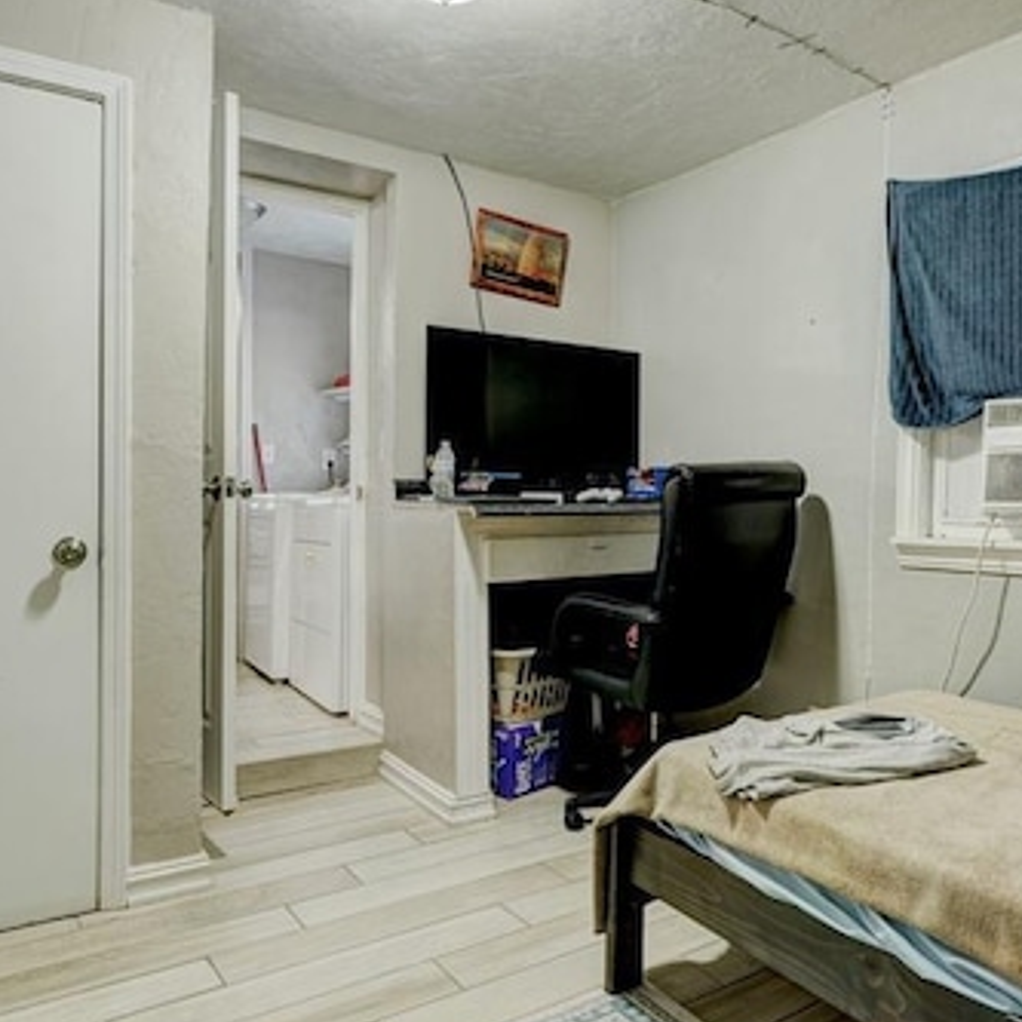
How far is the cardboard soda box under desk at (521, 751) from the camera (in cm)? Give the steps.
Edge pixels: (521, 721), (521, 798)
Physical size ≈ 26.2 cm
Size in the image = 798 - 721 = 77 px
Focal length ≈ 860 px
Distance from the camera = focal length × physical size / size in the image = 860 × 26.2 / 77 = 292.6 cm
